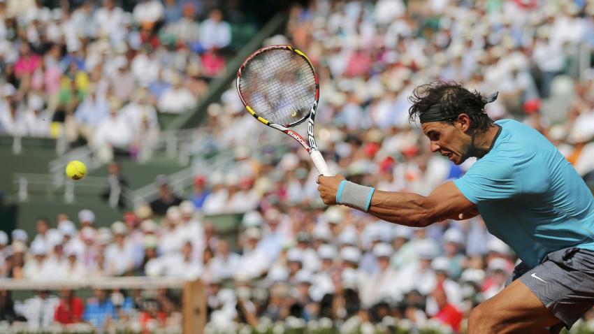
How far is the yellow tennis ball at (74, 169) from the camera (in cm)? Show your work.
Endpoints: (65, 170), (87, 170)
True size ≈ 17.8 cm
Apparent size = 87 - 65 = 22 px
Focal length ≈ 1040 px
Distance from the camera = focal length · true size / apparent size = 1040 · 17.8 / 22 = 841.5 cm
